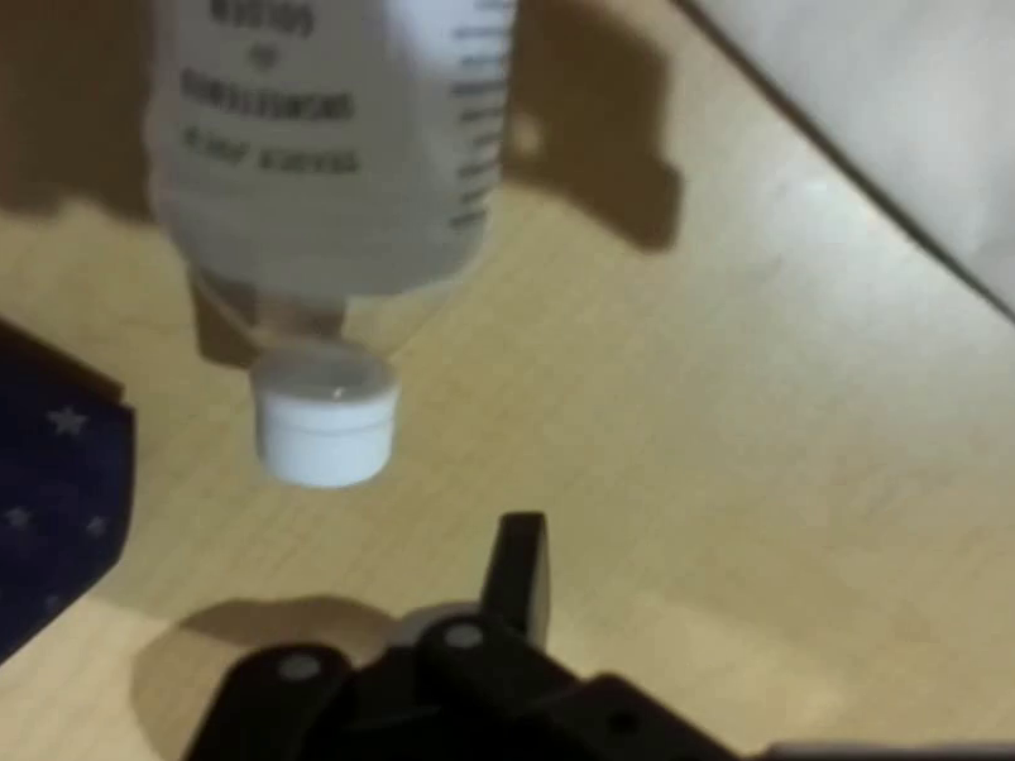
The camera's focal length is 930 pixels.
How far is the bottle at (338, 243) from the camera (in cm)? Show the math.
Real span: about 5.7 cm
Endpoints: (173, 243), (480, 243)
Span in pixels = 480 - 173 = 307 px
Depth = focal length * real span / span in pixels = 930 * 5.7 / 307 = 17.3 cm
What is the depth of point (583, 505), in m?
0.281
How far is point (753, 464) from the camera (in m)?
0.281
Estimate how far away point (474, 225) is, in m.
0.187
